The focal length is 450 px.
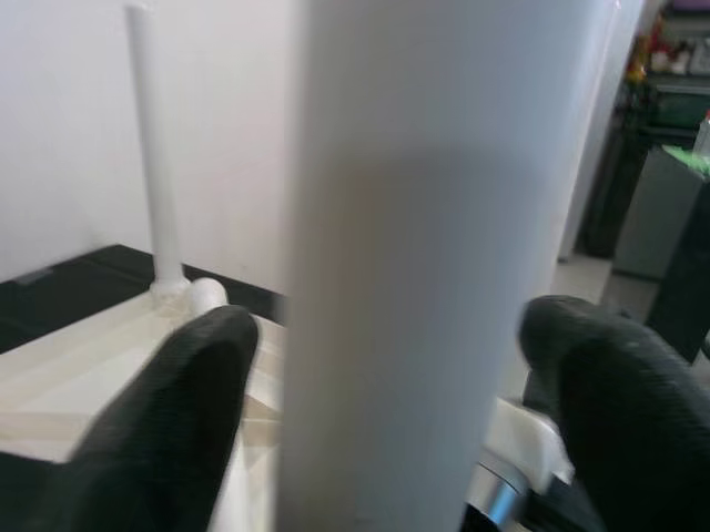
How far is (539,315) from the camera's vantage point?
0.295 ft

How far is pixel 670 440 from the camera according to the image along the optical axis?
61mm

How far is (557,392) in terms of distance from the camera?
8.2cm

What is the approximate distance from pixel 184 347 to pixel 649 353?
0.072 m

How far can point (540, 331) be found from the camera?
8.7 centimetres

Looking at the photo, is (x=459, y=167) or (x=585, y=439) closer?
(x=459, y=167)

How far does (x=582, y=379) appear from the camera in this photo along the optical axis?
7.6cm

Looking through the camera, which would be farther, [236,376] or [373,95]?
[236,376]

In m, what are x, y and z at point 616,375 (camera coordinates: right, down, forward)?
(0.040, 0.017, 0.069)

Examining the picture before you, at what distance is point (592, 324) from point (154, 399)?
7.0 centimetres

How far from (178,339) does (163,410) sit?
1.4 centimetres

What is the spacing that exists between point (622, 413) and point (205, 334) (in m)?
0.068

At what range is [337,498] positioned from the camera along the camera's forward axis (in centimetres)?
6.7

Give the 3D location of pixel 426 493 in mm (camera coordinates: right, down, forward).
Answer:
(10, 34, 66)

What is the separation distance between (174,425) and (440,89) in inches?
2.31

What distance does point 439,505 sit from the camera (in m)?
0.067

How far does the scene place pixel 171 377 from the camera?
0.221 feet

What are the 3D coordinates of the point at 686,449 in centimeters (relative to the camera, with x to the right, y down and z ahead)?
(4.4, 2.5, 6.0)

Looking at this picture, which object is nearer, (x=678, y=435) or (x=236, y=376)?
(x=678, y=435)

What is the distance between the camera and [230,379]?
0.268 feet
